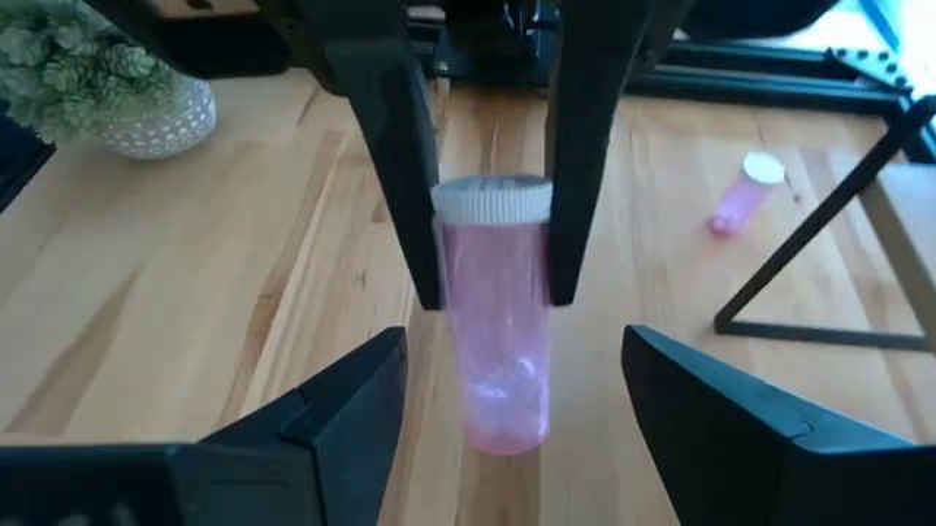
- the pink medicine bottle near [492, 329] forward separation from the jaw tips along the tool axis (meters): 0.009
